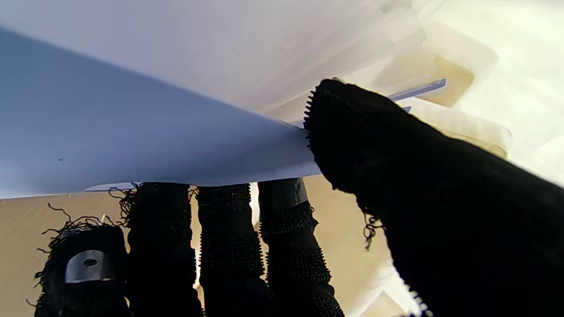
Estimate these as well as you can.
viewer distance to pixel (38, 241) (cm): 32.3
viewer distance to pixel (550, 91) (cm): 49.4
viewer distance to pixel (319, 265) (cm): 12.6
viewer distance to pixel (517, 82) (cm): 50.5
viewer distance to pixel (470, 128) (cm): 50.0
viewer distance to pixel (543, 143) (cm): 47.8
